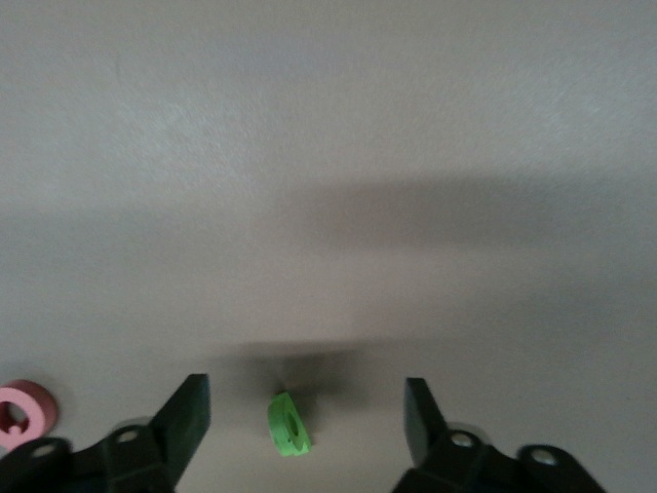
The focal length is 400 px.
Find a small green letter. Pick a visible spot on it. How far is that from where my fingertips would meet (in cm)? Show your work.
Where the fingertips would meet: pixel (306, 401), depth ≈ 16.4 cm
Small green letter: pixel (288, 423), depth ≈ 18.5 cm
Forward = object depth − fingertip depth = 18.5 − 16.4 = 2.1 cm
Right of the fingertips ≈ -1.0 cm
Down from the fingertips ≈ 1.8 cm
Straight-line distance = √(forward² + right² + down²) = √(2.1² + (-1.0)² + 1.8²) = 2.9 cm
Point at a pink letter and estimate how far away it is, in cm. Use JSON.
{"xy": [22, 411], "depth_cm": 19.8}
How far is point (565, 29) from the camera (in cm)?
16.2
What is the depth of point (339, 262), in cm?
18.2
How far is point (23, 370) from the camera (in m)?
0.196
